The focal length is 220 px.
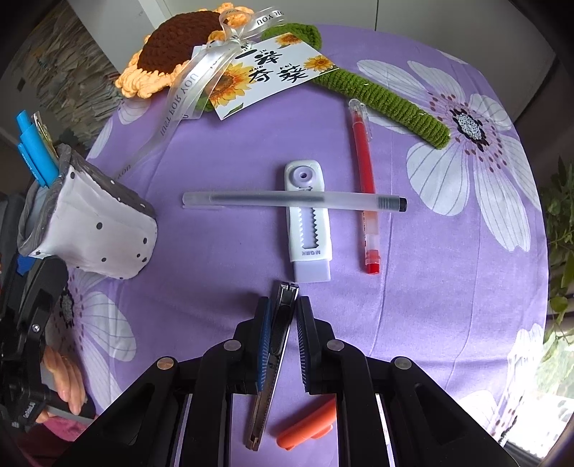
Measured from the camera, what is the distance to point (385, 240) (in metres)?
0.13

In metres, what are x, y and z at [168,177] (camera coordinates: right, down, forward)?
(-0.098, -0.057, 0.163)

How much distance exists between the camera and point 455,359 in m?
0.10

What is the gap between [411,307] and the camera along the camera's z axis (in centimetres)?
11.7

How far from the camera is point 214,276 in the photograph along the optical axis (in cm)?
13.7

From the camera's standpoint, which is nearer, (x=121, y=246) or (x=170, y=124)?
(x=121, y=246)

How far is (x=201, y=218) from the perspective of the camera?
148 millimetres

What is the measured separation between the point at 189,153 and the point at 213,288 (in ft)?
0.38

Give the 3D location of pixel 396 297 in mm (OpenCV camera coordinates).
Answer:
(68, 31, 120)

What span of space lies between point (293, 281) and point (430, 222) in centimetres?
10.1

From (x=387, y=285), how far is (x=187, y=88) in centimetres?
21.0

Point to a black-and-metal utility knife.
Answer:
[273, 359]

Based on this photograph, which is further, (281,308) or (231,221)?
(231,221)

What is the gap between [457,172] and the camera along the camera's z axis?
0.436ft

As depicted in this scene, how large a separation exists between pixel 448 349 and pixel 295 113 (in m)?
0.21

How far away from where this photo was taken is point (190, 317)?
0.13m

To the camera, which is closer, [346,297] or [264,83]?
[346,297]

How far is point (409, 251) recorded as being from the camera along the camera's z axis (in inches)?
4.95
